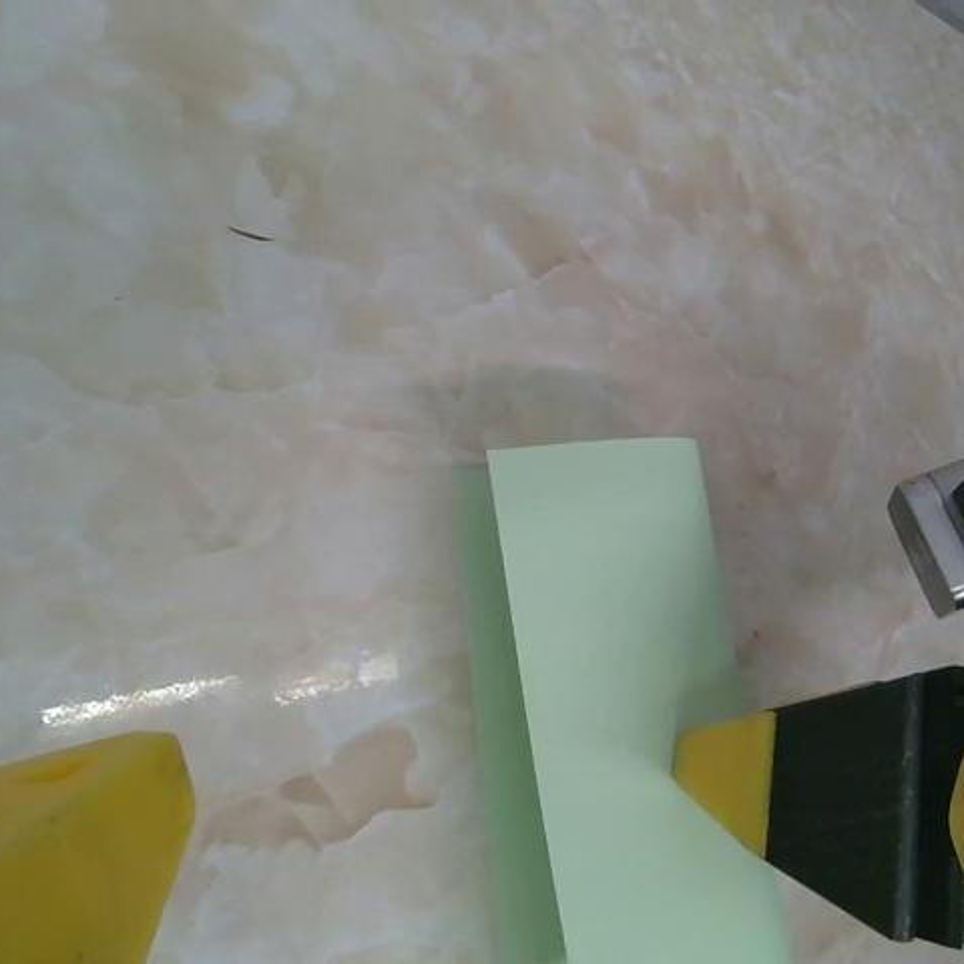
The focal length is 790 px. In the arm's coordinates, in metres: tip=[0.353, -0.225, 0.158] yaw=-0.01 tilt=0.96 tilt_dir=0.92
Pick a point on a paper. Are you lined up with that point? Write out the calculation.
Paper: at (617, 681)
Going straight down, the gripper lands at: (208, 731)
Gap right in the picture ≈ 0.101 m
Gap up in the picture ≈ 0.013 m
Picture right, in the arm's axes = (cos(yaw), sin(yaw)) = (cos(-0.01), sin(-0.01)) = (1.000, -0.010)
Picture up, in the arm's axes = (-sin(yaw), cos(yaw)) = (0.010, 1.000)
Move = gap right * picture right + gap up * picture up = 0.101 * (1.000, -0.010) + 0.013 * (0.010, 1.000) = (0.101, 0.012) m
Goal = tip + move = (0.353, -0.225) + (0.101, 0.012) = (0.454, -0.213) m
Distance to move = sqrt(0.101^2 + 0.012^2) = 0.102 m
Lined up (within 0.02 m)? 0.102 >= 0.02, so no
